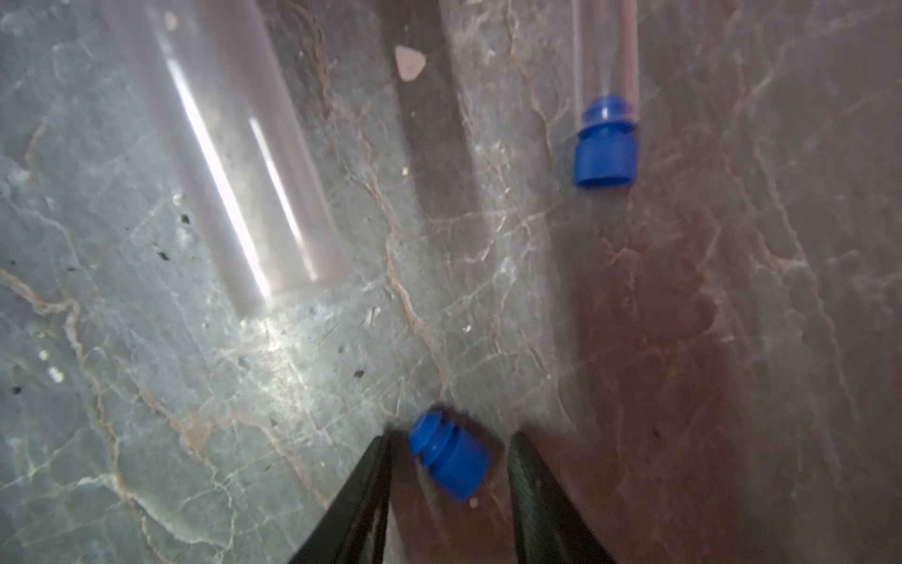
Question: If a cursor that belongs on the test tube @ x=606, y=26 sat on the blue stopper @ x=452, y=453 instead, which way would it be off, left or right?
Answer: left

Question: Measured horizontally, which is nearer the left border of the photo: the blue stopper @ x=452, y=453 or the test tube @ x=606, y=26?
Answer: the blue stopper

